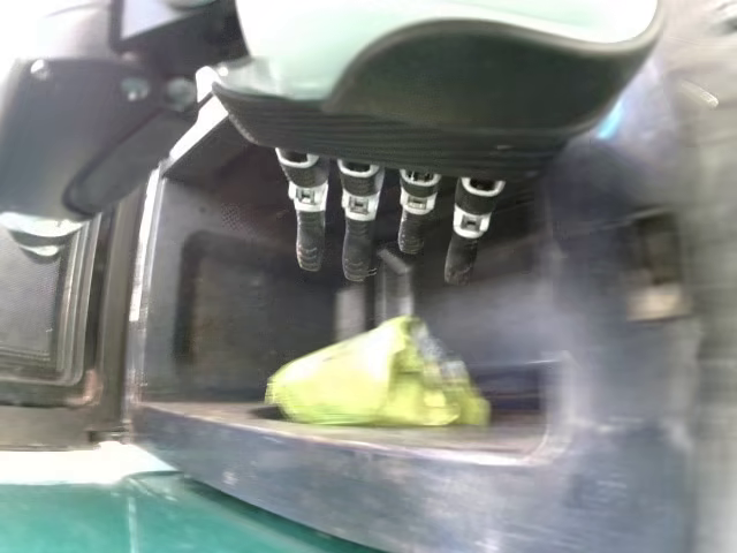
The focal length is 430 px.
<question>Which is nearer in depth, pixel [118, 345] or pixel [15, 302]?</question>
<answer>pixel [15, 302]</answer>
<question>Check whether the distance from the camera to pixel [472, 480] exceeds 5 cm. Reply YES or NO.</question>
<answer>YES</answer>
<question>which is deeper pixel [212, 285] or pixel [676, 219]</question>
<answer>pixel [212, 285]</answer>
